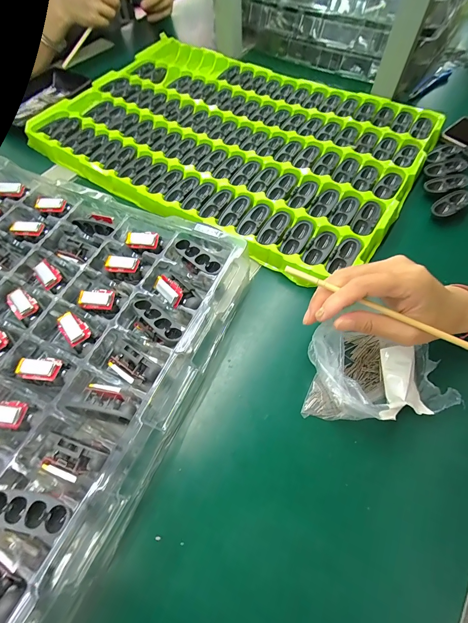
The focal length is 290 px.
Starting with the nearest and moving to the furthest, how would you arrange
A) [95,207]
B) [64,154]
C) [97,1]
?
[95,207]
[64,154]
[97,1]

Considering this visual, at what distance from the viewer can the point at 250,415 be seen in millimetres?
289

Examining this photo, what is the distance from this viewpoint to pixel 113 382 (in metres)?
0.266

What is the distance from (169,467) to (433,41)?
0.758m

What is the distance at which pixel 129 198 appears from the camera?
441 mm

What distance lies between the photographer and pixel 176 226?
332 millimetres

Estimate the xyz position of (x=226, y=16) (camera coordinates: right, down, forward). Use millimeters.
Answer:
(-15, -599, 589)

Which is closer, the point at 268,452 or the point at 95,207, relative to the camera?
the point at 268,452

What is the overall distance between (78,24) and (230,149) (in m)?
0.424

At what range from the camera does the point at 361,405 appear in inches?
10.13

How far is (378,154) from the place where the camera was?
17.59 inches

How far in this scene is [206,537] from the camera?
246mm

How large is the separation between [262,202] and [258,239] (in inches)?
2.57

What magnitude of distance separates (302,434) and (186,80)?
0.654 metres

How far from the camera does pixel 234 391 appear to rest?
0.300m

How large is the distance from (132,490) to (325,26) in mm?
810

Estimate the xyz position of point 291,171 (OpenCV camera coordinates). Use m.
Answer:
(0.086, -0.208, 0.432)

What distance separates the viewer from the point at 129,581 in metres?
0.235

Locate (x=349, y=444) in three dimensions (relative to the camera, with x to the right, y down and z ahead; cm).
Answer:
(10.9, 12.6, 27.5)

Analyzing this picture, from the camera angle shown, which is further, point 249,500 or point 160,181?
point 160,181

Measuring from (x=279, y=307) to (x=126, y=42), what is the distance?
880mm

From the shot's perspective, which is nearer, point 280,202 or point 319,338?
point 319,338

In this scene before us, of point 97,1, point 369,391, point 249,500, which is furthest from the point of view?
point 97,1
